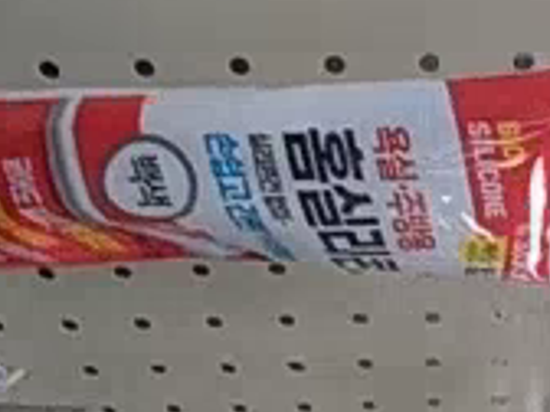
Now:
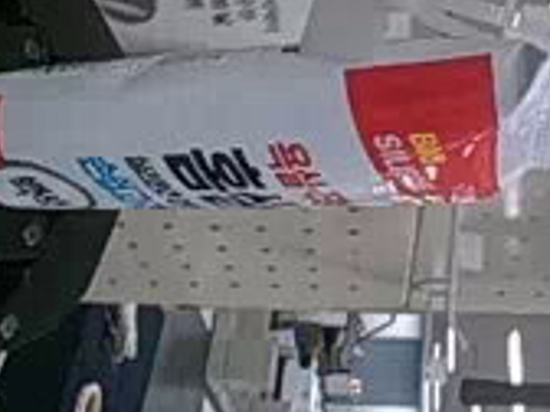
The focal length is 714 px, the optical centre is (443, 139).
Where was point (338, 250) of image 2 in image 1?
out of view
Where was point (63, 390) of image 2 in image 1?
out of view
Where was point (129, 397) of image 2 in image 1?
out of view
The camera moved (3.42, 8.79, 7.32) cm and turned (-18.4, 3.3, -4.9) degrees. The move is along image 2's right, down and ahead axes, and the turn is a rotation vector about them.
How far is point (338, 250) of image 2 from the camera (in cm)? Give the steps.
Same point in image 1: out of view, so can't triangulate
Depth by eye ≈ 47.4 cm
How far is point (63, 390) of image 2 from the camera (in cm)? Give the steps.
Same point in image 1: out of view, so can't triangulate
Depth by eye ≈ 148.5 cm
